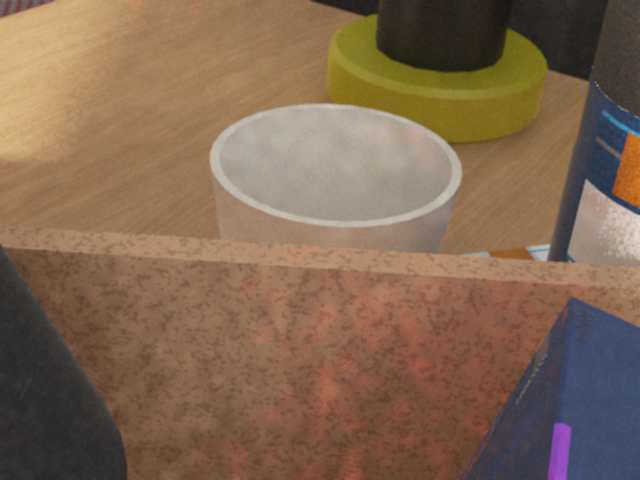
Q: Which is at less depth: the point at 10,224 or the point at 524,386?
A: the point at 524,386
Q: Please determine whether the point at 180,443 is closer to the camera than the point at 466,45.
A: yes
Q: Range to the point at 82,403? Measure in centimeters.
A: around 16.1 centimeters
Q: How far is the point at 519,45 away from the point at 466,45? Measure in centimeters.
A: around 6.6 centimeters
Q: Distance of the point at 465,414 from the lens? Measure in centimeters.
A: around 24.3 centimeters
